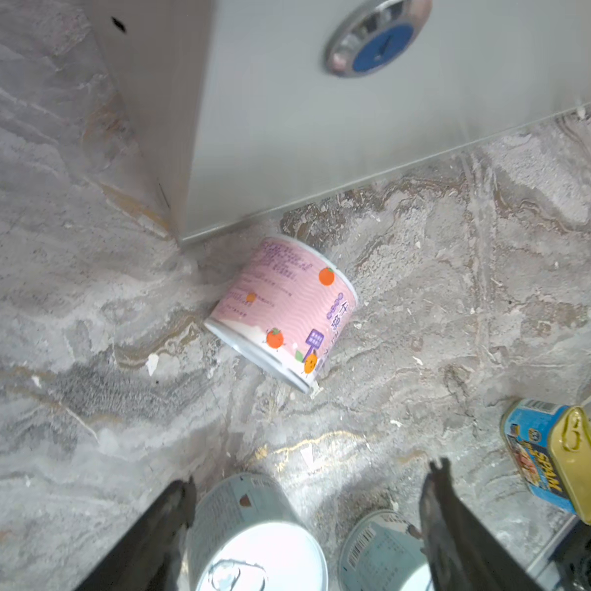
<question>Which way, up or down in the wrist camera picture, should the jaws move so they point straight at the tin at <383, 563>? Use a full sentence.</question>
<answer>To face the tin at <383, 563> head-on, the arm should shift in its camera frame down.</answer>
<question>Looking at this frame, should the TCP go left to align with the tin at <383, 563>?</question>
<answer>No</answer>
<question>Range to the pink-labelled round can? Round it. Use a full sentence.</question>
<answer>The pink-labelled round can is at a depth of 18 cm.</answer>
<question>The tin at <383, 563> is how far from the camera? Round it. Use a full sentence.</question>
<answer>The depth at the tin at <383, 563> is 23 cm.</answer>
